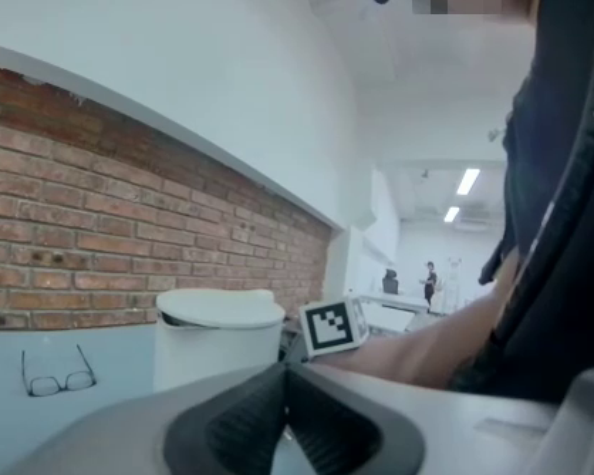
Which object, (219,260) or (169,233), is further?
(219,260)

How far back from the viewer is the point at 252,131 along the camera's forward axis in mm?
866

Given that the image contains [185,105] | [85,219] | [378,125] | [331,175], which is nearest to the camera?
[85,219]

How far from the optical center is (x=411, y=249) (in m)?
5.15

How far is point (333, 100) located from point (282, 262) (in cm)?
138.9

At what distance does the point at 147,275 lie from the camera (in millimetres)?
597

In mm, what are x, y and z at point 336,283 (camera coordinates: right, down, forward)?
(353, 408, 1875)

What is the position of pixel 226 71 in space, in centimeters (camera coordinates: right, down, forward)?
(-26.1, -66.9, 72.1)

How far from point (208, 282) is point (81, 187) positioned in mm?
569

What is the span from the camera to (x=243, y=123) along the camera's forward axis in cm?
82.0

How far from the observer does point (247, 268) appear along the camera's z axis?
1034 mm

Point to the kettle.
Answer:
[218, 333]

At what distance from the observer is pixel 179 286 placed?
703 mm

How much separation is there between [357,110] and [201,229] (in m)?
2.22

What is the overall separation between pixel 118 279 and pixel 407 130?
2443 mm

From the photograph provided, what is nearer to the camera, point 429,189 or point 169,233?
point 169,233

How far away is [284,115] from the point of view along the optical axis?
107.2cm

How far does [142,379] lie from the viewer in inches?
12.35
